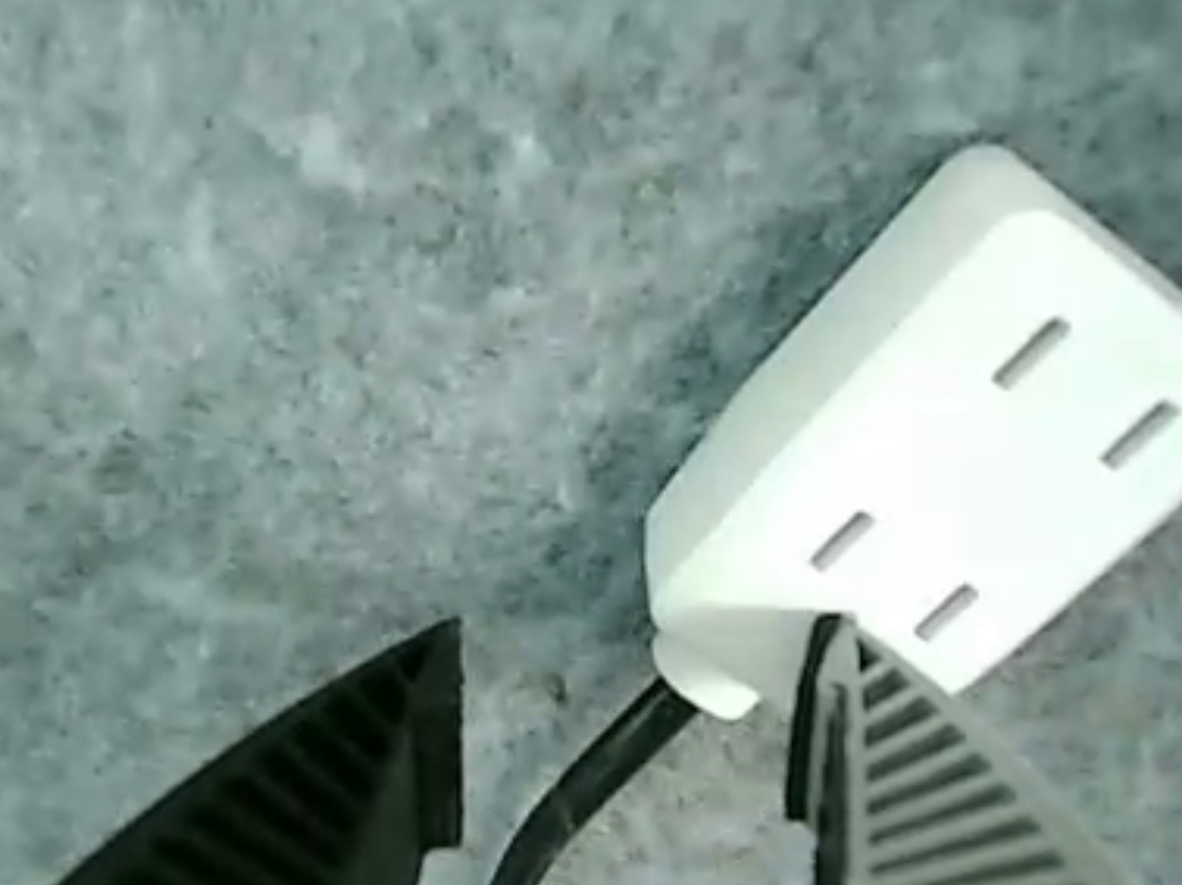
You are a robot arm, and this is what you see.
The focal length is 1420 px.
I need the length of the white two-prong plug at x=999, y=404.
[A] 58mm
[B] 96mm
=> A
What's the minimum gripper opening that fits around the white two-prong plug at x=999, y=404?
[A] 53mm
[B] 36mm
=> B
